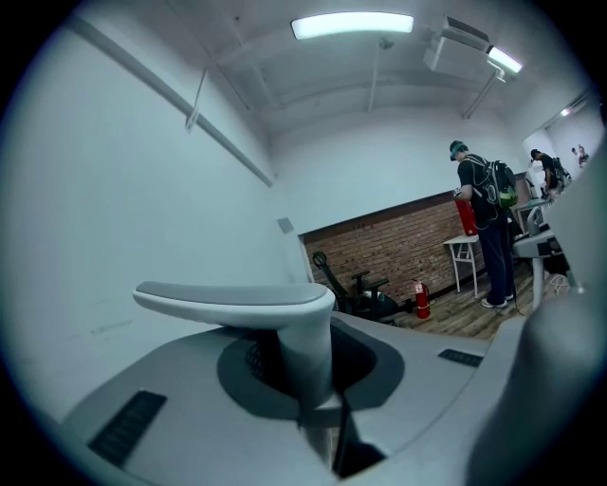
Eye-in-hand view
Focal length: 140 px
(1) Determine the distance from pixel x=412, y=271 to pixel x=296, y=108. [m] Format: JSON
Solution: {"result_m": 2.701}
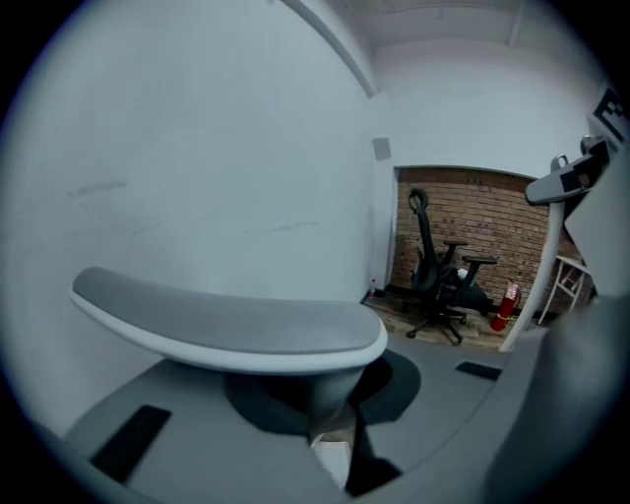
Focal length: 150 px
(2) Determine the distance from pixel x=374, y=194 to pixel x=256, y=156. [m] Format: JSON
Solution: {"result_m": 1.222}
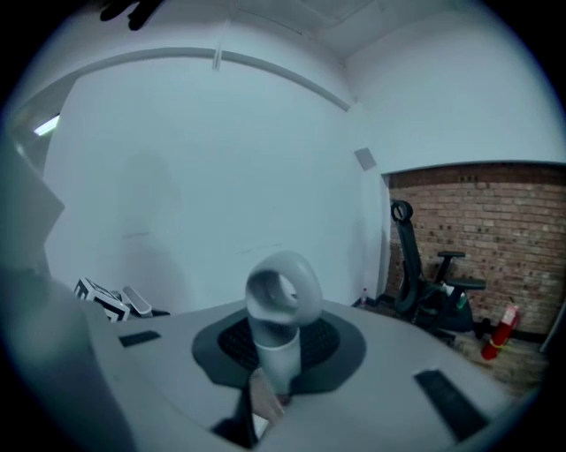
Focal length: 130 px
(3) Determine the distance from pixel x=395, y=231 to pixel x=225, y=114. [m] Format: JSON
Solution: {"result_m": 1.688}
